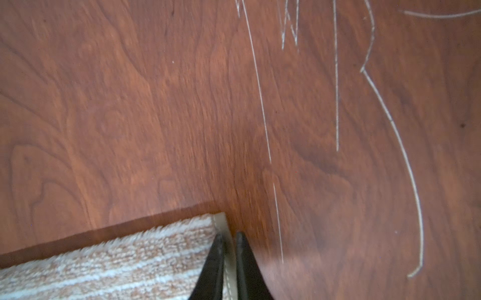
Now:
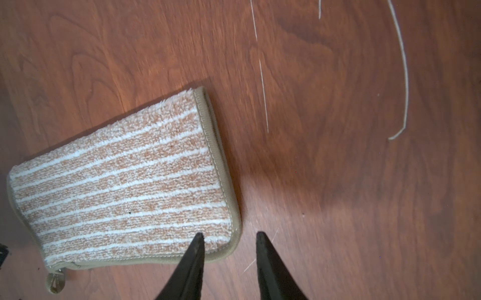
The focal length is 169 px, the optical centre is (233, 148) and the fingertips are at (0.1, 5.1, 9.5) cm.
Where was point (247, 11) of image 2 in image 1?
[260, 131]
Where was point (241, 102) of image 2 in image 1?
[252, 227]
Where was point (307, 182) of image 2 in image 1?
out of view
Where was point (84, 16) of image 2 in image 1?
[39, 99]
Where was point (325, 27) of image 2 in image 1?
[343, 160]
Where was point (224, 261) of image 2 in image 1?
out of view
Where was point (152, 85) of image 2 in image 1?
[134, 197]
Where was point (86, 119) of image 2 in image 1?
[27, 230]
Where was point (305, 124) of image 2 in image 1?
[324, 256]
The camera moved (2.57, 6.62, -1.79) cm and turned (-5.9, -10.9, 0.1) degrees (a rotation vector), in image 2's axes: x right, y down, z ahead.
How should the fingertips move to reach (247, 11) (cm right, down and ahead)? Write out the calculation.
In image 1: (260, 131)
Lens distortion: small
Without the rotation = (260, 131) rotated by (5.9, 10.9, -0.1) degrees = (295, 112)
Disparity in y = 112 − 11 = 101 px
Pixels from centre = 112 − 148 = -36 px
Depth = (focal length × move down − pixels from centre × move ahead) ÷ disparity = (169 × 6.62 − (-36) × (-1.79)) ÷ 101 = (1118.78 − 64.44) ÷ 101 = 1054.34 ÷ 101 = 10.4 cm
Right of the camera ≈ 0.9 cm
Down from the camera ≈ -7.8 cm
Offset = (right, down, depth) − fingertips = (0.9, -7.8, 10.4) − (0.1, 5.1, 9.5) = (0.8, -12.9, 0.9) cm
Between the fingers? no
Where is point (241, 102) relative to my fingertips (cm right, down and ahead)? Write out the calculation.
In image 1: (252, 227)
Lens distortion: small
Without the rotation = (252, 227) rotated by (5.9, 10.9, -0.1) degrees = (284, 209)
Disparity in y = 209 − 102 = 107 px
Pixels from centre = 209 − 148 = 61 px
Depth = (focal length × move down − pixels from centre × move ahead) ÷ disparity = (169 × 6.62 − 61 × (-1.79)) ÷ 107 = (1118.78 − (-109.19)) ÷ 107 = 1227.97 ÷ 107 = 11.5 cm
Right of the camera ≈ 0.6 cm
Down from the camera ≈ -2.9 cm
Offset = (right, down, depth) − fingertips = (0.6, -2.9, 11.5) − (0.1, 5.1, 9.5) = (0.5, -8.0, 2.0) cm
Between the fingers? no
